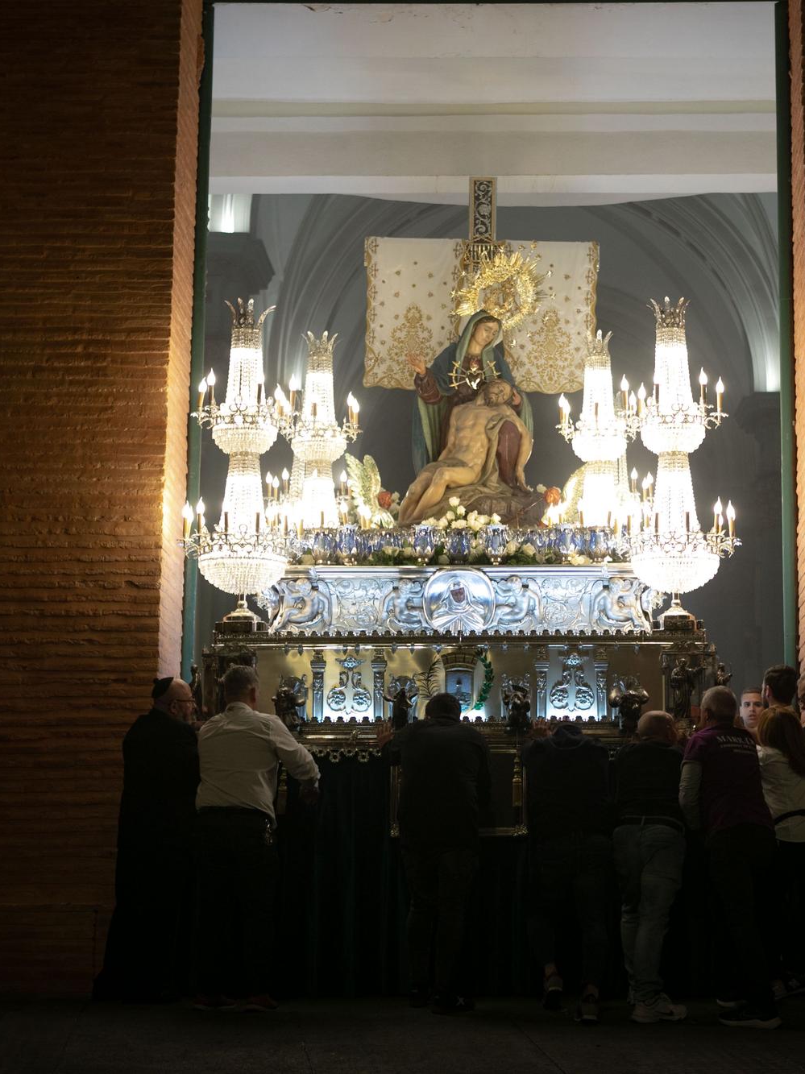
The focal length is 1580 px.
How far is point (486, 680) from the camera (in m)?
9.992
